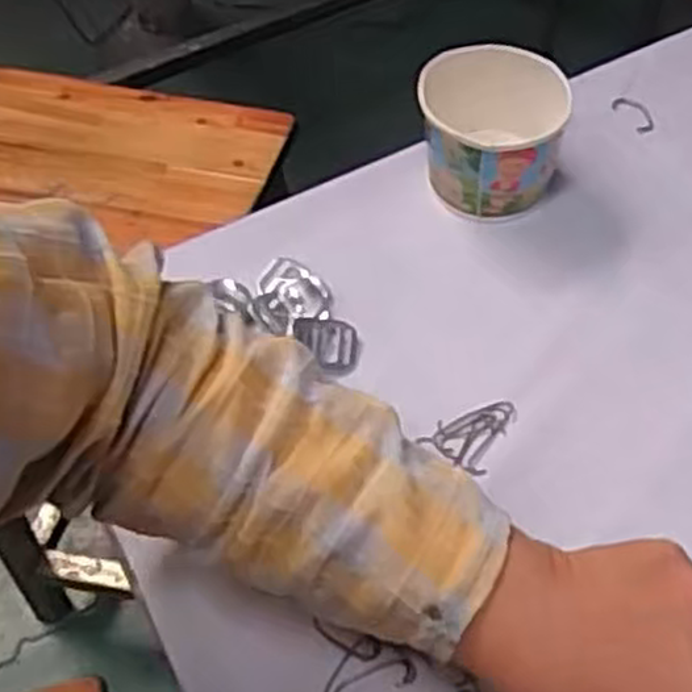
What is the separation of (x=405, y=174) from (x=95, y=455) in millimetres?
318

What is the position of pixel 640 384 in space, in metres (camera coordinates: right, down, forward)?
(0.162, 0.022, 0.514)

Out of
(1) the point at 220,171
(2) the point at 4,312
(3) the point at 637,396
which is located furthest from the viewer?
(1) the point at 220,171

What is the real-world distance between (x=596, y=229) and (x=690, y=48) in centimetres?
22.4

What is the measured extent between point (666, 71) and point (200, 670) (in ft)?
1.669

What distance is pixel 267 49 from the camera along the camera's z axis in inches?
58.78

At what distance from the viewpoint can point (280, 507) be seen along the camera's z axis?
36.2 cm

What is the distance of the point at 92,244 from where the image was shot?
36.1 cm

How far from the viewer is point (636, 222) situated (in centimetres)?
57.8

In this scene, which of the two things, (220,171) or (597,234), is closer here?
(597,234)

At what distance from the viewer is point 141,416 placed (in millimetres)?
365

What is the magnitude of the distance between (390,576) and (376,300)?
0.240 meters

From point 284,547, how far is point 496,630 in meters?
0.083

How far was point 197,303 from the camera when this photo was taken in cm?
38.2

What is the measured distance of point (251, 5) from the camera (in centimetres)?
194.3

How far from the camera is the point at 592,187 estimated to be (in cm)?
59.6

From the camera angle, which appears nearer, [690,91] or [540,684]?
[540,684]

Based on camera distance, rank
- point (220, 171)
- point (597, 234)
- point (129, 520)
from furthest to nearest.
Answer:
1. point (220, 171)
2. point (597, 234)
3. point (129, 520)

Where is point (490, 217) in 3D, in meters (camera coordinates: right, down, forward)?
(0.090, -0.081, 0.587)

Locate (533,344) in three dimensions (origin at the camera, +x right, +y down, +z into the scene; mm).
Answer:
(106, -1, 533)

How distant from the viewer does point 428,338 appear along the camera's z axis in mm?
550

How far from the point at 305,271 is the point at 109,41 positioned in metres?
1.547
